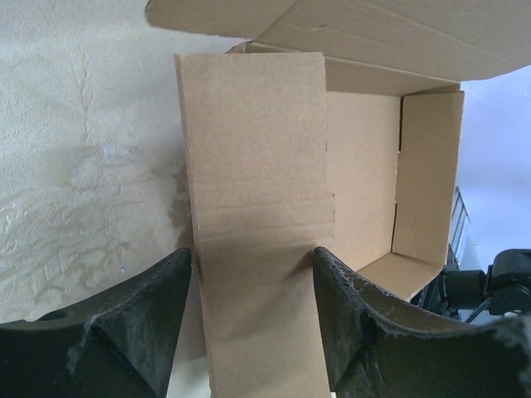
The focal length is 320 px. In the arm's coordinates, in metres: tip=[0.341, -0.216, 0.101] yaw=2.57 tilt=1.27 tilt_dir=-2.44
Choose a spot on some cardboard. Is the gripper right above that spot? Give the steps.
Cardboard: pixel (253, 107)
Going straight down, the gripper lands at: (251, 255)
Gap right in the image: about -0.026 m
Gap up in the image: about 0.052 m
Image right, in the arm's axes = (cos(yaw), sin(yaw)) = (cos(2.57), sin(2.57)) = (-0.841, 0.541)
Image up, in the arm's axes = (-sin(yaw), cos(yaw)) = (-0.541, -0.841)
Move = gap right * image right + gap up * image up = -0.026 * (-0.841, 0.541) + 0.052 * (-0.541, -0.841) = (-0.006, -0.058) m
Target = tip + move = (0.341, -0.216) + (-0.006, -0.058) = (0.335, -0.274) m
Length of the move = sqrt((-0.006)^2 + (-0.058)^2) = 0.058 m
Lined up (within 0.02 m)? 0.058 >= 0.02, so no
